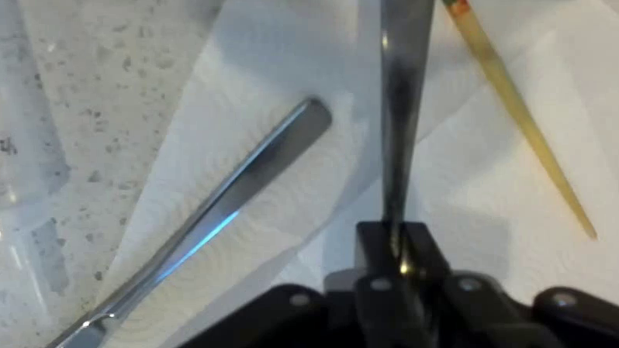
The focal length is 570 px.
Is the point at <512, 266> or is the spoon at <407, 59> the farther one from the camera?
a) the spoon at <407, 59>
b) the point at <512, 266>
b
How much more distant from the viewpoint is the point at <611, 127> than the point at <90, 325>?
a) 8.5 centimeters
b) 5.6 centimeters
b
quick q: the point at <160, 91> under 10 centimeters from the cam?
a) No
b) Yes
a
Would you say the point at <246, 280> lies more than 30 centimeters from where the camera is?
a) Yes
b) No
b
